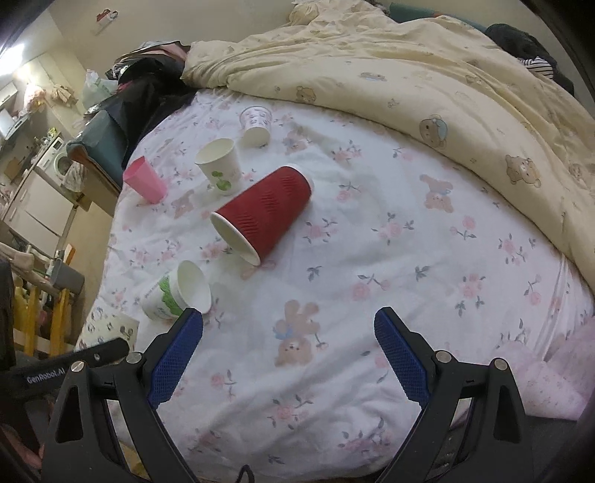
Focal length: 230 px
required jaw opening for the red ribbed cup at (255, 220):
2.8 inches
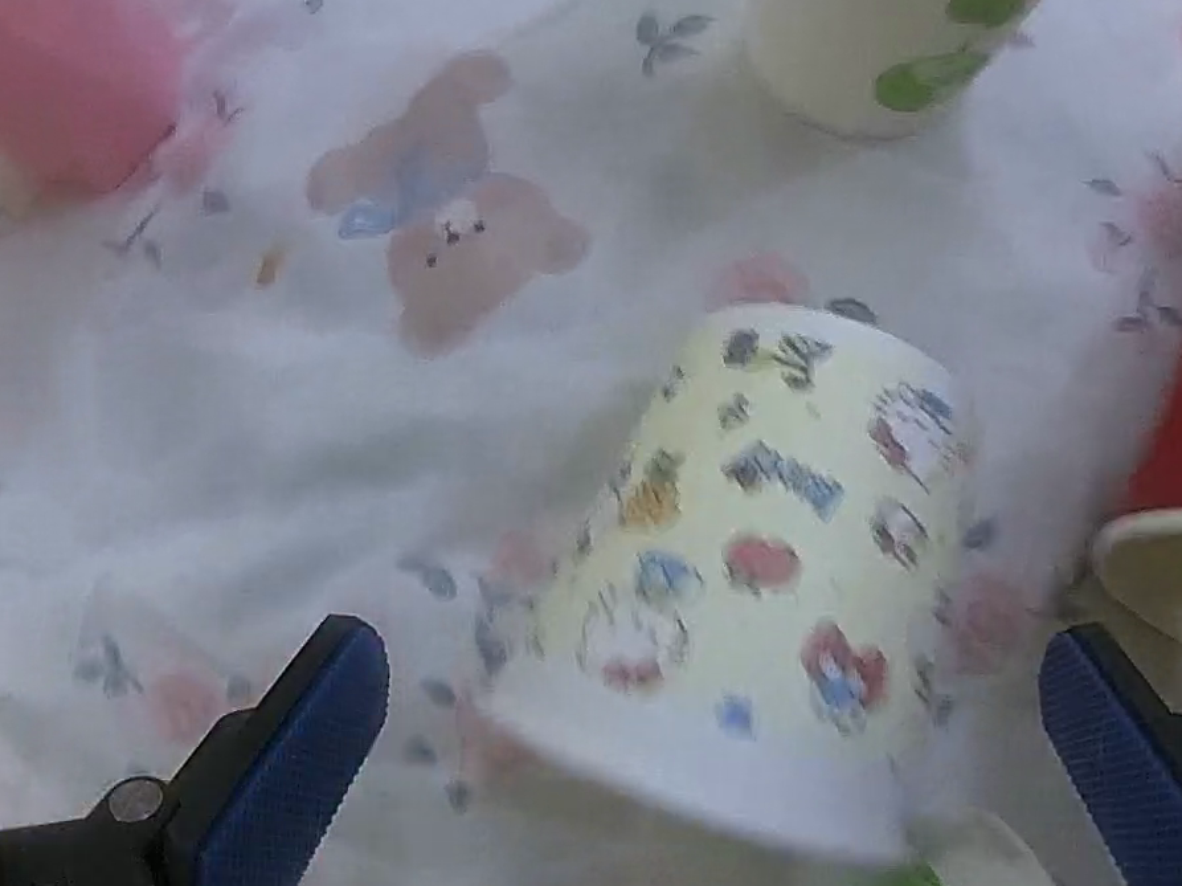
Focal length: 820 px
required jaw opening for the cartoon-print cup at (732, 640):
2.0 inches
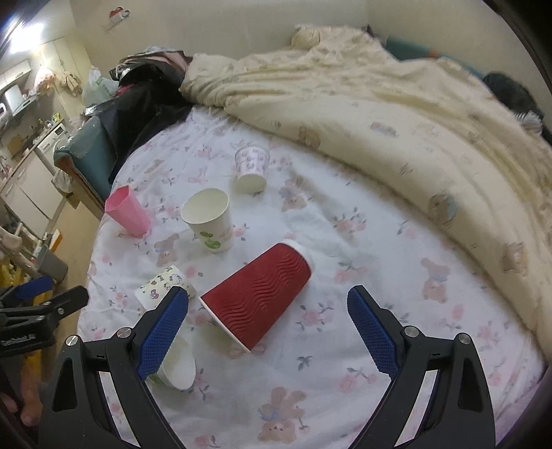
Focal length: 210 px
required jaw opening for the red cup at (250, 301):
2.6 inches
